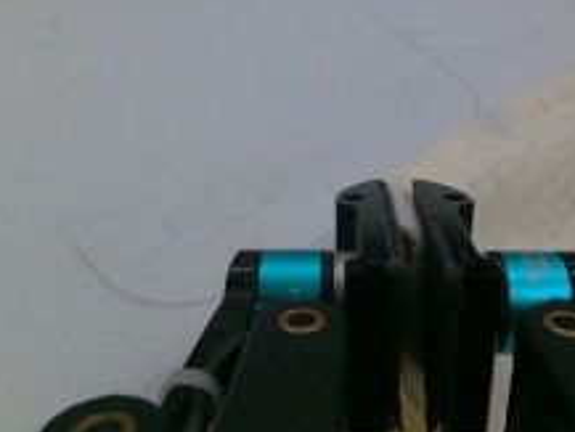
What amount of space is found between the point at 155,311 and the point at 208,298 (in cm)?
1.3

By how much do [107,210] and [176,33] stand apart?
8.9cm

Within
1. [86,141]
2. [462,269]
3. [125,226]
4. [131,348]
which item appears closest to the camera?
[462,269]

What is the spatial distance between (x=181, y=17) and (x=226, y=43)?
0.082 feet

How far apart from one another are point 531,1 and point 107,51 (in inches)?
7.32

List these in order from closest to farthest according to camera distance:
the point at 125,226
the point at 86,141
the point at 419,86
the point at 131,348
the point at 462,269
the point at 462,269 < the point at 131,348 < the point at 125,226 < the point at 86,141 < the point at 419,86

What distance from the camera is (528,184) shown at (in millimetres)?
165

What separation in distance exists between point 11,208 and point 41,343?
4.5 centimetres

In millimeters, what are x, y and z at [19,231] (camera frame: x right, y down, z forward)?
(-71, 4, 161)

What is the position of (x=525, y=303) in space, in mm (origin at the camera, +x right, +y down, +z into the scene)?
(33, 12, 77)

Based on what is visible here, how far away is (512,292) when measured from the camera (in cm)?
7.7

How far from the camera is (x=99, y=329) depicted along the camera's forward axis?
0.144 m

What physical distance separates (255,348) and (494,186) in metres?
0.118

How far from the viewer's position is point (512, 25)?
0.240 meters

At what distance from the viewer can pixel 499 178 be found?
0.164m

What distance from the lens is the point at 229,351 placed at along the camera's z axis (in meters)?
0.075

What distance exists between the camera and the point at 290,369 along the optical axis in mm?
62

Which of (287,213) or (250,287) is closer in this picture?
(250,287)

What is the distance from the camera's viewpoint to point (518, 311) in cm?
7.7

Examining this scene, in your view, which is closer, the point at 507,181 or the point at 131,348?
the point at 131,348

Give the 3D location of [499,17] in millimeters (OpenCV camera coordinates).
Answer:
(93, -87, 242)

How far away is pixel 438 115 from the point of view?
0.655 feet

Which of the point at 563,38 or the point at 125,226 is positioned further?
the point at 563,38
